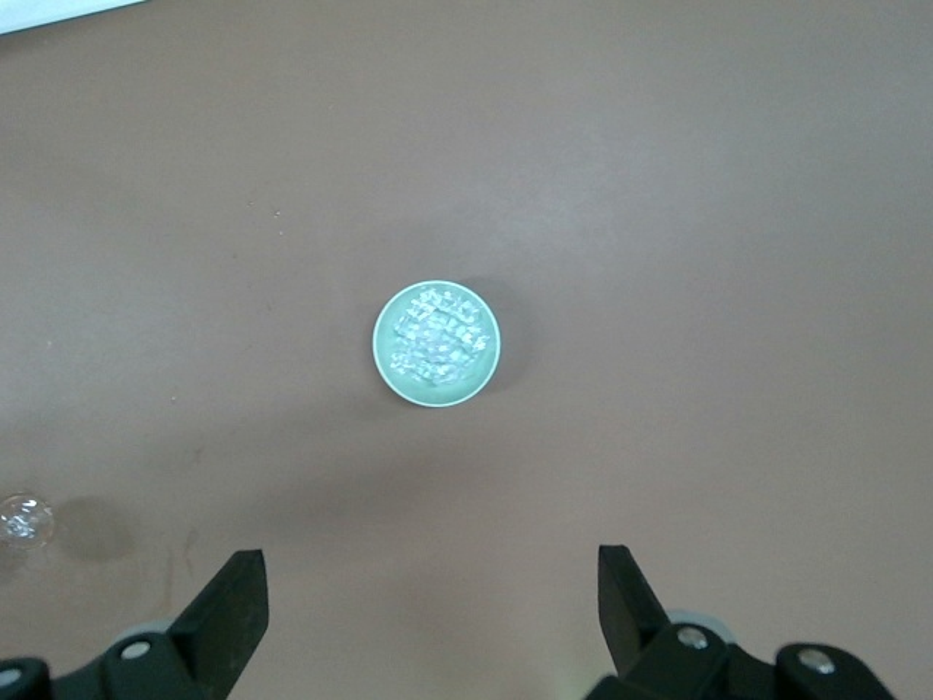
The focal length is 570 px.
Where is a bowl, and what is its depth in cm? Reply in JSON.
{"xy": [439, 346], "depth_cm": 62.4}
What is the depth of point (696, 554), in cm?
67.4
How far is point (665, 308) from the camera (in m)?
0.641
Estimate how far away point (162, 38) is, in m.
0.617
